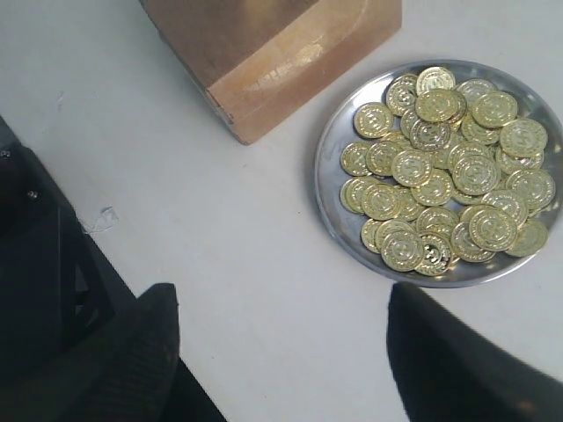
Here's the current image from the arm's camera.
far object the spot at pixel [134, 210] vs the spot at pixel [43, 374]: The spot at pixel [134, 210].
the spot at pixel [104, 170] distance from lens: 48.1 cm.
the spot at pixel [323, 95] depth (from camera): 43.1 cm.
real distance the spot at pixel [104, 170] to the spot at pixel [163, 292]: 41.5 cm.
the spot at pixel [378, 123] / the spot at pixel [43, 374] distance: 36.4 cm.
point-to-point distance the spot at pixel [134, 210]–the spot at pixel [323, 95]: 22.7 cm.
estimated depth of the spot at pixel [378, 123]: 39.8 cm.
